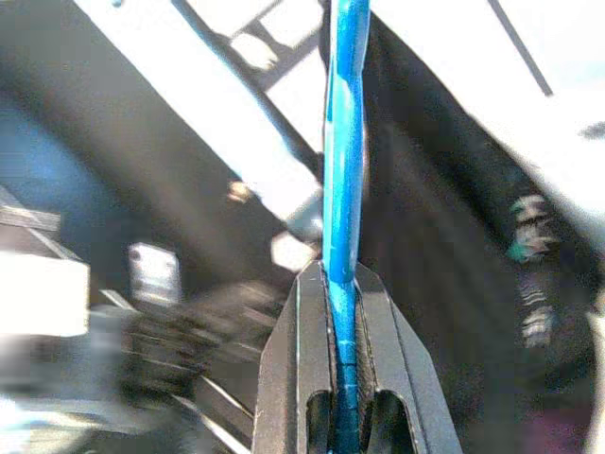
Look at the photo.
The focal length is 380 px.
Prompt: What's the depth to pixel (313, 375)?
Response: 6.9 centimeters.

Prompt: How far does pixel (322, 326) lie from the point of view of this shot?
Response: 7.8 centimeters.

Prompt: So how far away from us is pixel (400, 389) in this picture?
Response: 6.7 centimeters.

Prompt: From this vantage point, how far off is pixel (320, 353)?
Response: 7.2 centimeters.

Prompt: What is the depth value of pixel (379, 395)?
Response: 6.8 centimeters.

Prompt: Find the distance between pixel (379, 395) and pixel (320, 353).
Response: 1.3 centimeters.

